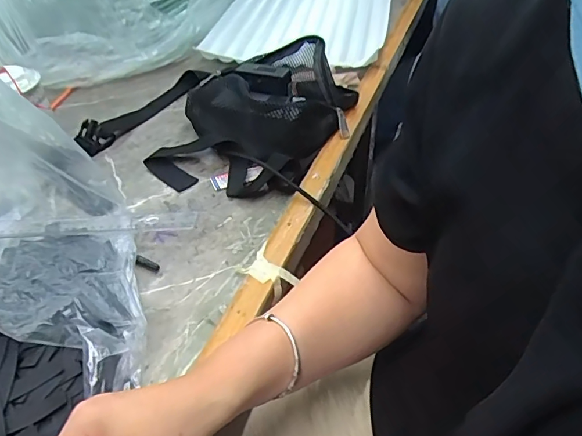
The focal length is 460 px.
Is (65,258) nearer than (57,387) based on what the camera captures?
No

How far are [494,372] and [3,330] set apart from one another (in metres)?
0.382

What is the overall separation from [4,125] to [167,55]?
1.373 ft

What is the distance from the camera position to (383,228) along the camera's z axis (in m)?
0.353

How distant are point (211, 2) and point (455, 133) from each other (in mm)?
874

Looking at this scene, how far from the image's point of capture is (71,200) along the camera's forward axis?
544 millimetres

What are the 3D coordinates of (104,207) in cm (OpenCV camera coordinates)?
(-21.9, -1.2, 53.6)

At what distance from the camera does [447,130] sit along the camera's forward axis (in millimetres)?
249

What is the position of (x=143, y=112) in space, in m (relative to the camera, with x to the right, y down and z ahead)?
(-0.230, -0.164, 0.711)

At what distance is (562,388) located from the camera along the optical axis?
0.193 meters

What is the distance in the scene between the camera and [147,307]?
0.441m

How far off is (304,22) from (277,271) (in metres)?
0.647

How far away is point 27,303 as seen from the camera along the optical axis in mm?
425

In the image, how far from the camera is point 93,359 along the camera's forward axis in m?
0.341

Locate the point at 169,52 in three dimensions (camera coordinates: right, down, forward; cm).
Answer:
(-21.7, -29.7, 81.6)

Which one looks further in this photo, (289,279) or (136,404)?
(289,279)

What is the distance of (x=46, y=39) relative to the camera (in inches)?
28.21

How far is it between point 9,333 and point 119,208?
186mm

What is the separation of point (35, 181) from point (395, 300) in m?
0.427

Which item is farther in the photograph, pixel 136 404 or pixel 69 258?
pixel 69 258

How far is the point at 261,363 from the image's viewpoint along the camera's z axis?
0.324 metres

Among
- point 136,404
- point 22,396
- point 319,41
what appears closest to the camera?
point 136,404

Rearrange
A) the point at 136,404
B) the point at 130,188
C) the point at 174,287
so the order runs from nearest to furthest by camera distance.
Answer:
1. the point at 136,404
2. the point at 174,287
3. the point at 130,188
